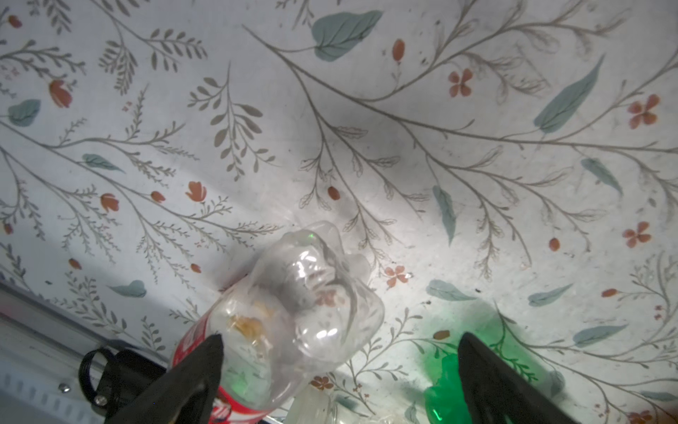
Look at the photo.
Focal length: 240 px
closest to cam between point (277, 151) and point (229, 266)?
point (277, 151)

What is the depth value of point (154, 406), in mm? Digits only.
62

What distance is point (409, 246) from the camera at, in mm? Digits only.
142

